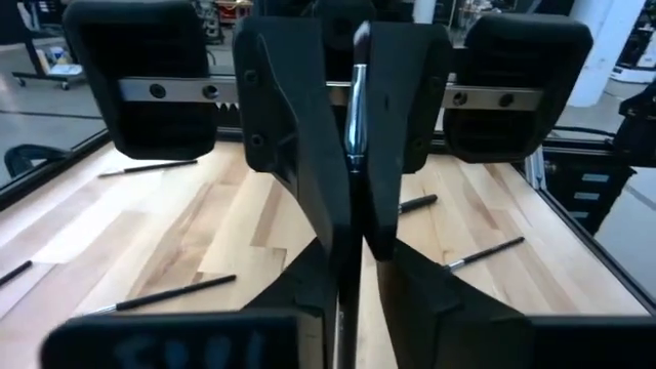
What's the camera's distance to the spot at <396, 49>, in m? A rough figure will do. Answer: 0.11m.
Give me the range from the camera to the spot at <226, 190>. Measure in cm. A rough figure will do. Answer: 47cm.
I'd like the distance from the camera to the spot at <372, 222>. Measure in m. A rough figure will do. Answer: 0.08m.
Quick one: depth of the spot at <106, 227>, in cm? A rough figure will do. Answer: 39cm.
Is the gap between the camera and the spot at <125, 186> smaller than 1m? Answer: Yes.
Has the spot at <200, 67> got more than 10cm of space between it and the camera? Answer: Yes.
